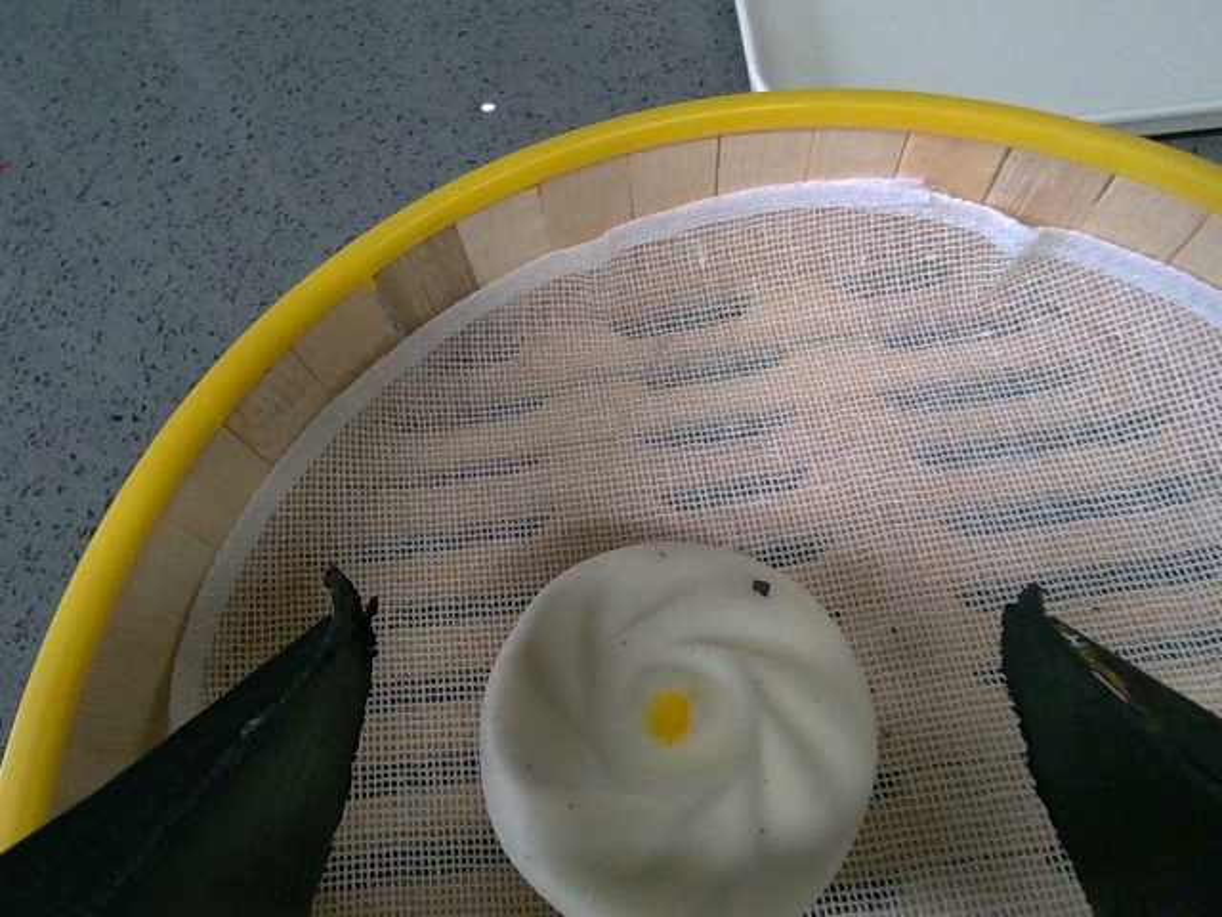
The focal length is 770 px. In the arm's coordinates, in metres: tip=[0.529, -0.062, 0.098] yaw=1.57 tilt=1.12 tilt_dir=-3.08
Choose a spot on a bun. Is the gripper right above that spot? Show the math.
Bun: pixel (678, 734)
Where the gripper would land: (677, 633)
Error right in the image ~ 0.000 m
Error up in the image ~ -0.013 m
Image right, in the arm's axes = (cos(yaw), sin(yaw)) = (cos(1.57), sin(1.57)) = (0.001, 1.000)
Image up, in the arm's axes = (-sin(yaw), cos(yaw)) = (-1.000, 0.001)
Move = error right * image right + error up * image up = 0.000 * (0.001, 1.000) + (-0.013) * (-1.000, 0.001) = (0.013, 0.000) m
Target = tip + move = (0.529, -0.062) + (0.013, 0.000) = (0.542, -0.062) m
Length of the move = sqrt(0.013**2 + 0.000**2) = 0.013 m
Lined up (within 0.02 m)? 0.013 < 0.02, so yes
